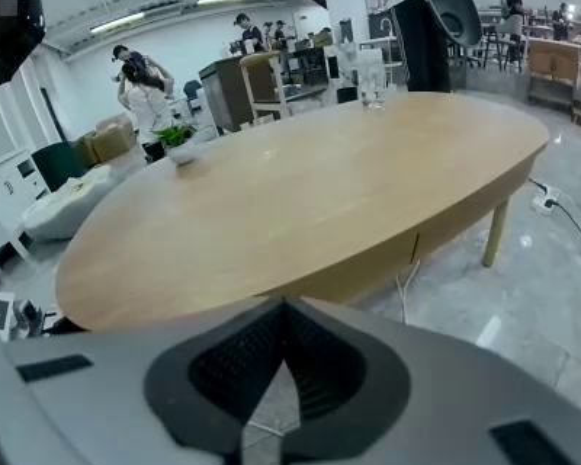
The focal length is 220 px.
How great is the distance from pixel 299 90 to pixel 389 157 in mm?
1134

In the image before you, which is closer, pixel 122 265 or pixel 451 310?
pixel 122 265

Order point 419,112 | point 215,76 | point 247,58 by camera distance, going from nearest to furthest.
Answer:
point 419,112 < point 247,58 < point 215,76

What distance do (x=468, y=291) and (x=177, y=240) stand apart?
72.9 centimetres

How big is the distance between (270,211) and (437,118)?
16.38 inches

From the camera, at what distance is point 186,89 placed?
387.7cm

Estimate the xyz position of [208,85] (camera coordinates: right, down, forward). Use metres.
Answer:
(-0.796, -1.370, 1.702)

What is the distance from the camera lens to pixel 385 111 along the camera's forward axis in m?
0.461

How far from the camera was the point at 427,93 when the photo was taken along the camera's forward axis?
54.5 centimetres

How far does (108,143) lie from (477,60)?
19.850 feet

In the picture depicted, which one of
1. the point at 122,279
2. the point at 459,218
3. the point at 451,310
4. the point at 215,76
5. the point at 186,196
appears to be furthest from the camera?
the point at 215,76

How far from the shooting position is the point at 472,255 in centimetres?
61.5

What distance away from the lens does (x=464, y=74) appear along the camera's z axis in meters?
2.044

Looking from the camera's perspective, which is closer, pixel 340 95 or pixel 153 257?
pixel 153 257

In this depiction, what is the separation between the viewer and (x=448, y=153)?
26.2cm

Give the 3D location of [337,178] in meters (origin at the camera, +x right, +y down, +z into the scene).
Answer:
(0.061, -0.069, 0.271)

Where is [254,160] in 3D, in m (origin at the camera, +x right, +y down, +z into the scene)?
(-0.063, -0.125, 0.366)

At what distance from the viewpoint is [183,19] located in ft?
10.007

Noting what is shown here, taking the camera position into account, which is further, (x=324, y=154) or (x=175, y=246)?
(x=324, y=154)

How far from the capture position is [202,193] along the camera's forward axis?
12.24 inches

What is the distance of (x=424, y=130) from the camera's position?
33.5cm

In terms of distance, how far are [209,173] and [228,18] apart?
5644 millimetres

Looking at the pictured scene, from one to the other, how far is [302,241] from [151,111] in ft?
6.531
